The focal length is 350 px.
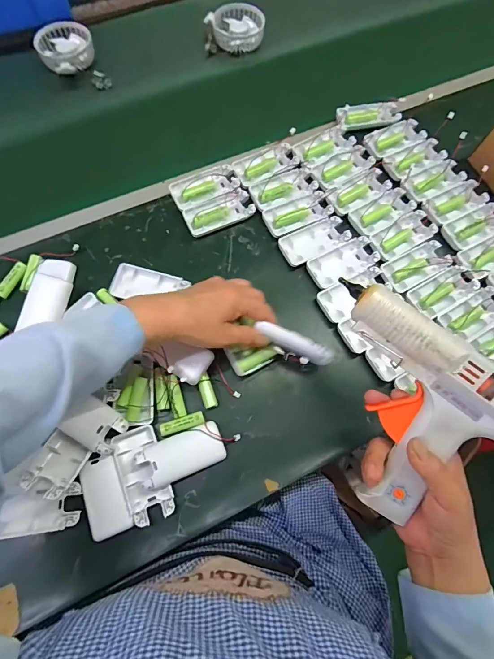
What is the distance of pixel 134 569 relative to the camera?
354mm

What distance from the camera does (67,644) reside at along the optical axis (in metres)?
0.218

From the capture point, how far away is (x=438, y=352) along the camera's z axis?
0.287 m

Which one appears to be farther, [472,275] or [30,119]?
[30,119]

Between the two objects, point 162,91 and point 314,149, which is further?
point 162,91

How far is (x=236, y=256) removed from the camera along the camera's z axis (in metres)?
0.473

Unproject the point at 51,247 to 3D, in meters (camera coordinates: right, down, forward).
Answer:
(-0.256, -0.107, 0.458)

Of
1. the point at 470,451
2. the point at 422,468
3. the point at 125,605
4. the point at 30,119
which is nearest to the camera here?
the point at 125,605

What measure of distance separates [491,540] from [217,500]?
45.87 inches

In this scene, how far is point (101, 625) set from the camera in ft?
0.765

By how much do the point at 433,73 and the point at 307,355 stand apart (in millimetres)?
635

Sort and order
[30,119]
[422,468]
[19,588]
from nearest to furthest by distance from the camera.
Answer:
[422,468] → [19,588] → [30,119]

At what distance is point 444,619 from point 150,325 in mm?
356

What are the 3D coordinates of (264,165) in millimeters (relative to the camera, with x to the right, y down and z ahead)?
(25, -238, 508)

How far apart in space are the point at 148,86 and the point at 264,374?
519 millimetres

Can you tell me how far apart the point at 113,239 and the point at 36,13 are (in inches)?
18.21

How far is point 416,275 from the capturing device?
0.462m

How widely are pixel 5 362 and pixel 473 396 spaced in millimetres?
372

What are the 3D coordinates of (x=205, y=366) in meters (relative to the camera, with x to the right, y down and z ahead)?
(-0.047, 0.042, 0.400)

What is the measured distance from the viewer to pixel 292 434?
0.407 meters

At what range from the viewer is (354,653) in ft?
0.788

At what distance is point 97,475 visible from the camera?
0.370 m

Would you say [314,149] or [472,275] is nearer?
[472,275]
